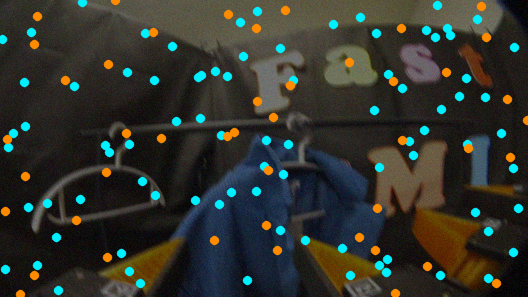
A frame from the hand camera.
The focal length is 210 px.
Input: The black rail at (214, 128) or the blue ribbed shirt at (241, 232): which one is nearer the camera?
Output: blue ribbed shirt
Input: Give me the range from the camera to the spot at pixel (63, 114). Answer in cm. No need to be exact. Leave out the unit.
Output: 37
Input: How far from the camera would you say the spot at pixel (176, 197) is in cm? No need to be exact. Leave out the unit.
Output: 74
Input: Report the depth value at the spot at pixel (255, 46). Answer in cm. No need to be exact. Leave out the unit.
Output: 104
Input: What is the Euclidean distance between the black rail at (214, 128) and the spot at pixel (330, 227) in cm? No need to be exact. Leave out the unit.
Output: 28
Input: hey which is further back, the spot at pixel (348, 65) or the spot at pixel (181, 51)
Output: spot at pixel (181, 51)
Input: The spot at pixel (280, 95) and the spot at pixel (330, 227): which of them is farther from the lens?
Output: spot at pixel (280, 95)
